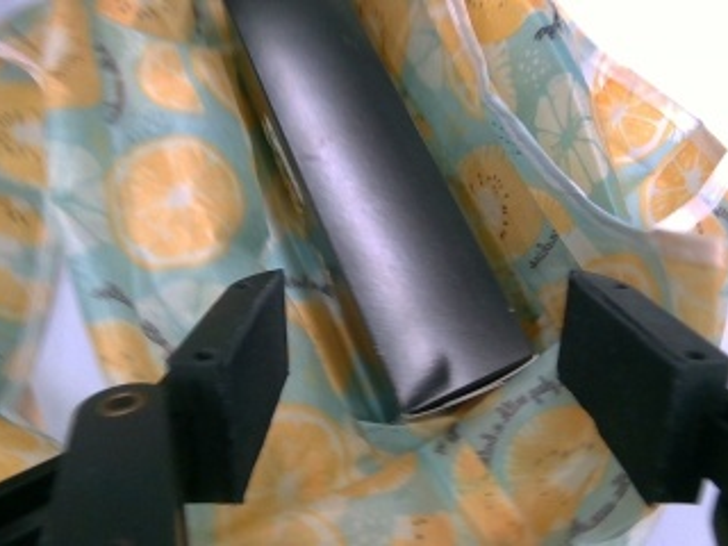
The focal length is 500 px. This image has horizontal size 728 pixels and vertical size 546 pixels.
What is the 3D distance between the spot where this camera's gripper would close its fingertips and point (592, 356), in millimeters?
38

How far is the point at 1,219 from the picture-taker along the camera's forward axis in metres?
0.196

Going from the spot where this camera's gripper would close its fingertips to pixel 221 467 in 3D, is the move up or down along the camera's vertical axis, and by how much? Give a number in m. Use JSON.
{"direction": "down", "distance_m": 0.022}

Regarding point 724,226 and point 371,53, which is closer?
point 724,226

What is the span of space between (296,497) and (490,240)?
128 mm

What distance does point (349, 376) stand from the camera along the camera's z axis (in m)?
0.199

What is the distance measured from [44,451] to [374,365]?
0.116 metres

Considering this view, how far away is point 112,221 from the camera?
16.5 centimetres

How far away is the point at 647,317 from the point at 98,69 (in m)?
0.199

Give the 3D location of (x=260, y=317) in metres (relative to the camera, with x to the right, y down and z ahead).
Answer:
(-0.018, 0.008, 0.089)

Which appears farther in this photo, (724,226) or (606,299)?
(724,226)

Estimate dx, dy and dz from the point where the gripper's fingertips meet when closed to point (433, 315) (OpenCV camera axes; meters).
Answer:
(0.009, 0.007, 0.048)

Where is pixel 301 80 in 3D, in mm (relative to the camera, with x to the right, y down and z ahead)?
(-23, -72, 186)

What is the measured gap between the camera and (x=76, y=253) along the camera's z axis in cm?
14.9

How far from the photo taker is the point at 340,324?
20.6cm

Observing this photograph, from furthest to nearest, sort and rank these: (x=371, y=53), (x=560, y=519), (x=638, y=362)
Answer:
(x=371, y=53) > (x=560, y=519) > (x=638, y=362)

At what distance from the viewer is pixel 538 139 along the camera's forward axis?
0.550ft

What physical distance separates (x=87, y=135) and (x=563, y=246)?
170 mm

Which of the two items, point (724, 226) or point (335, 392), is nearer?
point (724, 226)

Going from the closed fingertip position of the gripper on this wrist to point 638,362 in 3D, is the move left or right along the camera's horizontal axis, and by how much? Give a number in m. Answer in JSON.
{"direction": "right", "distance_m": 0.030}

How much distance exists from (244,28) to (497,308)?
14.2 cm

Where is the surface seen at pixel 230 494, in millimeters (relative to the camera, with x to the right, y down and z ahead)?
(-20, 33, 75)

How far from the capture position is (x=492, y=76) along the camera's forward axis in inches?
7.02

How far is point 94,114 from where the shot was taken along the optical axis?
177 mm

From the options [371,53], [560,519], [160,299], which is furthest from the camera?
[371,53]

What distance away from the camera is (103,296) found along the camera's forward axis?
5.73 inches

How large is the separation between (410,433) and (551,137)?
114 mm
